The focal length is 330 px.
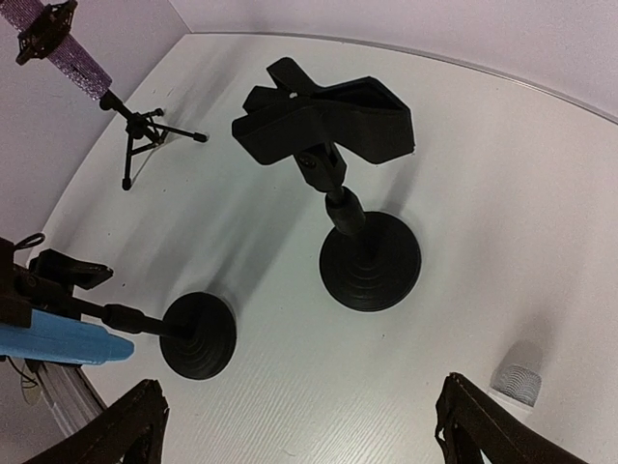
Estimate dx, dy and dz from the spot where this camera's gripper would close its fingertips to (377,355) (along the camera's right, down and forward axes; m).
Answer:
(0.077, 0.072, 0.223)

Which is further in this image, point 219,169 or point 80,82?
point 219,169

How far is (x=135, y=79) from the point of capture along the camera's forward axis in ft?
2.279

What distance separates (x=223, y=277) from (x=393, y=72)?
1.247 ft

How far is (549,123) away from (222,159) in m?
0.473

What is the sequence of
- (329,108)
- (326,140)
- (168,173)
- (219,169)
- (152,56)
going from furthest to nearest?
(152,56)
(168,173)
(219,169)
(326,140)
(329,108)

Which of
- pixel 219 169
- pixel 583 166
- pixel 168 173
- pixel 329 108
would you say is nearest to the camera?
pixel 329 108

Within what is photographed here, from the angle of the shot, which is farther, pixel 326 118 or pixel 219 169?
pixel 219 169

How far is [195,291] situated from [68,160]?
52.3cm

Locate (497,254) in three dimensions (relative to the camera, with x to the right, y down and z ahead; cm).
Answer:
(20.8, 2.3, 31.1)

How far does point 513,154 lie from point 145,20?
0.819m

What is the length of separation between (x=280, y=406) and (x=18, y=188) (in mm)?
706

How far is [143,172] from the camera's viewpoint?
54.6 cm

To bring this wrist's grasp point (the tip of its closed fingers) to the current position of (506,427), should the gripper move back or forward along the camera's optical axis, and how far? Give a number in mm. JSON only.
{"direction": "back", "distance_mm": 34}

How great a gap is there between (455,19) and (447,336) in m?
0.424

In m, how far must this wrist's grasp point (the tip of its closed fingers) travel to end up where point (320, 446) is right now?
0.265

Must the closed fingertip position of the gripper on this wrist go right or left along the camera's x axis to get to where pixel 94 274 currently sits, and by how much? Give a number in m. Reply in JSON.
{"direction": "left", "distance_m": 0.195}

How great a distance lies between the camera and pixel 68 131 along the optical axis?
604mm

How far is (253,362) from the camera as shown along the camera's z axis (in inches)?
13.94

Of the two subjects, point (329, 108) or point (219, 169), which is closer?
point (329, 108)

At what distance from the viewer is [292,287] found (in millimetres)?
374

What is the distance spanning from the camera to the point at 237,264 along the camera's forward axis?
409 mm

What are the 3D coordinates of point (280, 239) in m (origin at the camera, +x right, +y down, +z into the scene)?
(-0.026, 0.008, 0.402)

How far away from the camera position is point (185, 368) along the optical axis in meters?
0.365

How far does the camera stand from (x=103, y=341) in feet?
0.714

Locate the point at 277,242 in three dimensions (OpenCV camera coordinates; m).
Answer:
(-0.030, 0.011, 0.402)

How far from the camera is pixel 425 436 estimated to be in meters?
0.268
